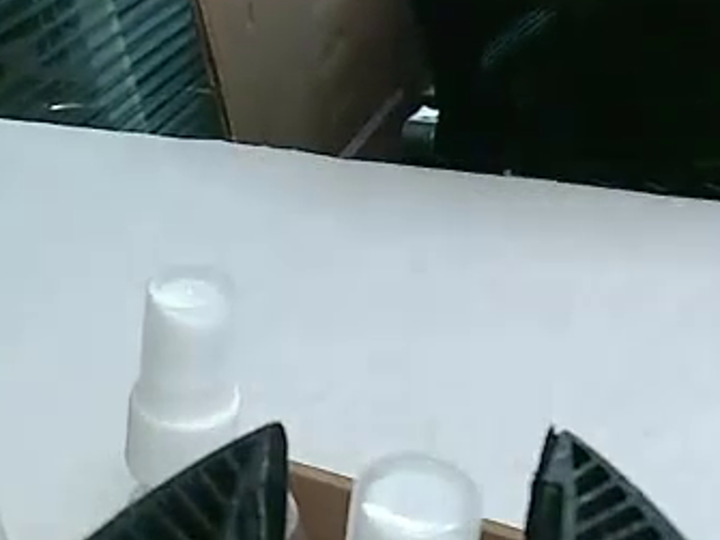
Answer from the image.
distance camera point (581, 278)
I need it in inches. 19.3 in
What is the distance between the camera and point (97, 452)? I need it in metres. 0.409 m
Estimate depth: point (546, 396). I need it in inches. 16.2 in
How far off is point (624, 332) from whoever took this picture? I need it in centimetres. 44.5 cm
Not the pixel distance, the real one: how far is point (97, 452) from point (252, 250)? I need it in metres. 0.169 m
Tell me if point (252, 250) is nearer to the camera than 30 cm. no
